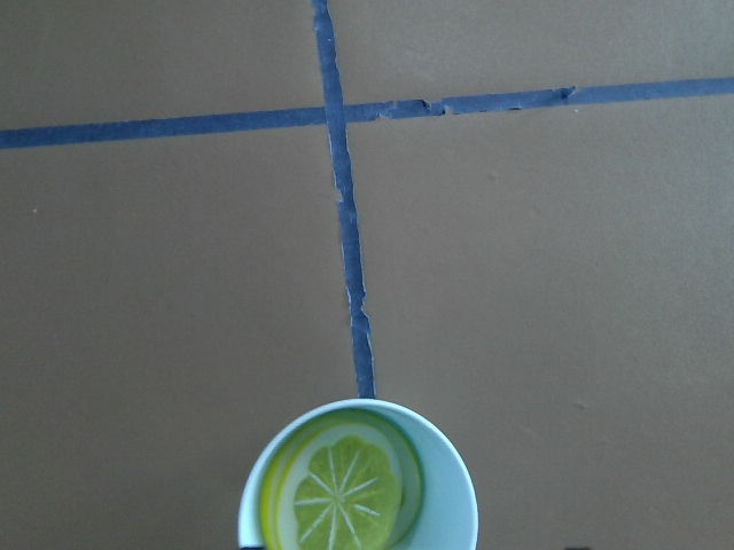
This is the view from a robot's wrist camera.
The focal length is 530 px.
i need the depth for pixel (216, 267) 26.1 centimeters
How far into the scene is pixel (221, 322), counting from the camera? 25.8 centimeters
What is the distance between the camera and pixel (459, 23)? 29.2 centimeters
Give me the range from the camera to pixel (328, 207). 27.0 centimeters
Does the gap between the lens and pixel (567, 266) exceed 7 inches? yes
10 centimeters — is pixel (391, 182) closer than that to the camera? no
